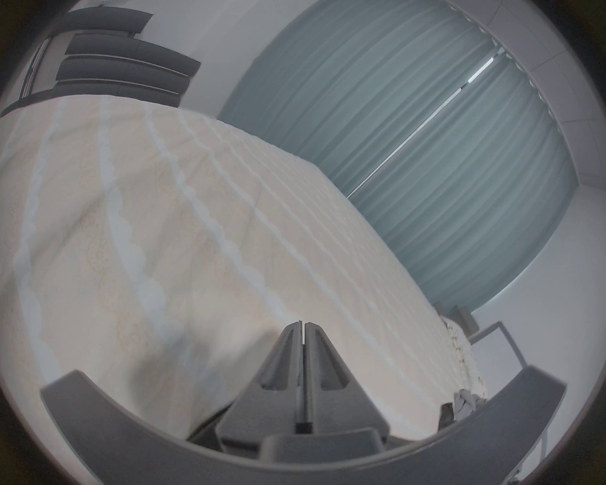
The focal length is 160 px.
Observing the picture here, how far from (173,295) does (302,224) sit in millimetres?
220

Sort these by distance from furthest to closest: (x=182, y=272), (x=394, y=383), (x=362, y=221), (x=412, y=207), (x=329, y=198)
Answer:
1. (x=412, y=207)
2. (x=362, y=221)
3. (x=329, y=198)
4. (x=394, y=383)
5. (x=182, y=272)

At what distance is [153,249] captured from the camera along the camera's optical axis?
89 mm

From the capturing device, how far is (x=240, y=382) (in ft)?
0.248

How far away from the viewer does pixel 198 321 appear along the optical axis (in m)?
0.085

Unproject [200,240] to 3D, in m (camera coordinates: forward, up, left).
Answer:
(0.123, 0.002, 0.084)

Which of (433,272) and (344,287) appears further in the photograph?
(433,272)

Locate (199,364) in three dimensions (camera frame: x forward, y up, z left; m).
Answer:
(0.069, -0.067, 0.056)

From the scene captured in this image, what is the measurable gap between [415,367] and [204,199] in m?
0.434

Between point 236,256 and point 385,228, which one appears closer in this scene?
point 236,256

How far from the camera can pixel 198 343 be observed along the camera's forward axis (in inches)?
3.00

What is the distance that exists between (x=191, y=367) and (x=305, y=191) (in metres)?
0.428

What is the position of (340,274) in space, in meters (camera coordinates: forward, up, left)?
(0.254, -0.049, -0.062)

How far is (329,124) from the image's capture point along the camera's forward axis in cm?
113.1

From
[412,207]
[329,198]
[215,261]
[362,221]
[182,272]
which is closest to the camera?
[182,272]

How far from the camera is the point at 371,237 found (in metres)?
0.685

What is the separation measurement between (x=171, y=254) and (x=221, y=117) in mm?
2173

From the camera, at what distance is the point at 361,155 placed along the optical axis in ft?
3.671

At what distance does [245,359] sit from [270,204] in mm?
211

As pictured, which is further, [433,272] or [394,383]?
[433,272]

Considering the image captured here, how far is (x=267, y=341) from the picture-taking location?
0.350 ft

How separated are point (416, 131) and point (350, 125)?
51.6 cm

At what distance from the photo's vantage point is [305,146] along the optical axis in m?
1.254
